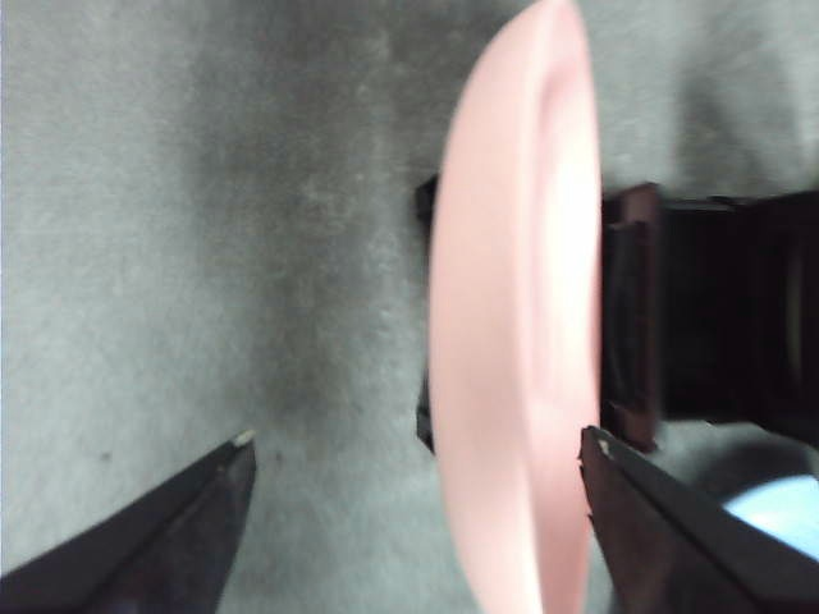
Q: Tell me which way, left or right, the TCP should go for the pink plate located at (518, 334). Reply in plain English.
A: To reach the pink plate, the hand has to go right.
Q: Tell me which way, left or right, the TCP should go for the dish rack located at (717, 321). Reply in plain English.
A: To reach the dish rack, the hand has to go right.
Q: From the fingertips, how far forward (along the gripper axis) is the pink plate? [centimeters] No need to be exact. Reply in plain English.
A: Moving straight along its axis, the tool tip reaches the level of the pink plate after 1 cm.
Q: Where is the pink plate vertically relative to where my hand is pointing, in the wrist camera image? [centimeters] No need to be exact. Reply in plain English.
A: Aligning the fingers with the pink plate, as seen in the wrist camera, takes a vertical move of 2 cm up.
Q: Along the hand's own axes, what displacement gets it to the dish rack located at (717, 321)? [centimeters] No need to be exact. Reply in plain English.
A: Using the gripper's own axes, the move from the fingertips to the dish rack located at (717, 321) is 15 cm right, 4 cm down and 17 cm forward.
